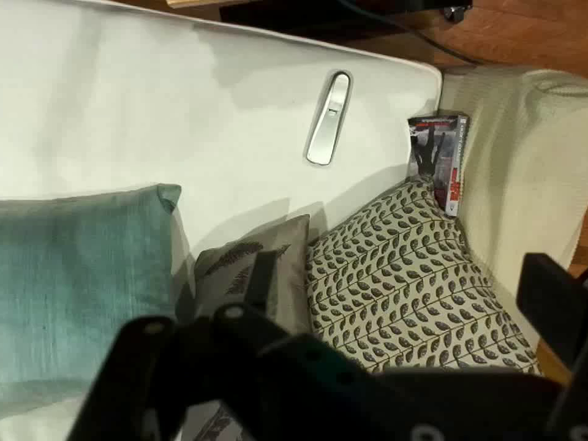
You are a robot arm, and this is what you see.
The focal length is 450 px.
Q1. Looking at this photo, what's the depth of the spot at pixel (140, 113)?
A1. The depth is 31.8 in.

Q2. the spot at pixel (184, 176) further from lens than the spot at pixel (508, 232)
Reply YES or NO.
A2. YES

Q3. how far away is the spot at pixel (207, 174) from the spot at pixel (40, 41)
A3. Straight line: 13.7 in.

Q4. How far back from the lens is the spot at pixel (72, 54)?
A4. The camera is 30.6 in from the spot at pixel (72, 54).

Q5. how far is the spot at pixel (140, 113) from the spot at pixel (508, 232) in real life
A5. Looks like 26.0 in.

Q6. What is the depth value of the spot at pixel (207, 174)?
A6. Looks like 33.4 in.

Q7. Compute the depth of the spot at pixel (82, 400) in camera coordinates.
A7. Close to 30.5 in.

